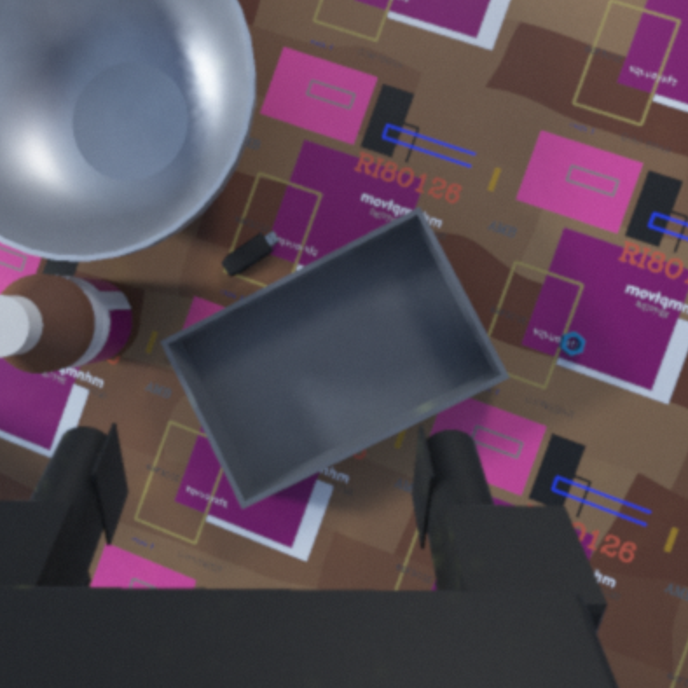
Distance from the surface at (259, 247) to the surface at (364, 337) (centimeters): 8.9
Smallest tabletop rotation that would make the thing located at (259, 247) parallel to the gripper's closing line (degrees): 34
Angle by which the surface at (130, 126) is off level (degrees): 0
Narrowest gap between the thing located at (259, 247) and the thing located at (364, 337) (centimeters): 1.8
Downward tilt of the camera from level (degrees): 86
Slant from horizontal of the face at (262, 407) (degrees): 0
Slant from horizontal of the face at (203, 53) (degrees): 42
